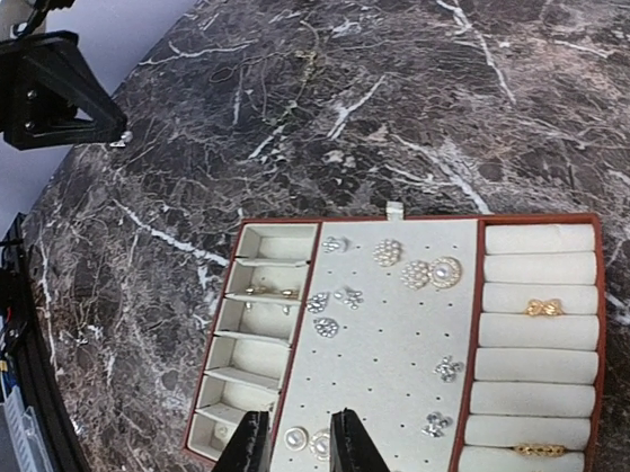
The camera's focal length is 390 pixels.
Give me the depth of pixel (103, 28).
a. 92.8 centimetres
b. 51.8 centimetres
b
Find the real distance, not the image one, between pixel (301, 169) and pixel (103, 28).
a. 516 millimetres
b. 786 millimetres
a
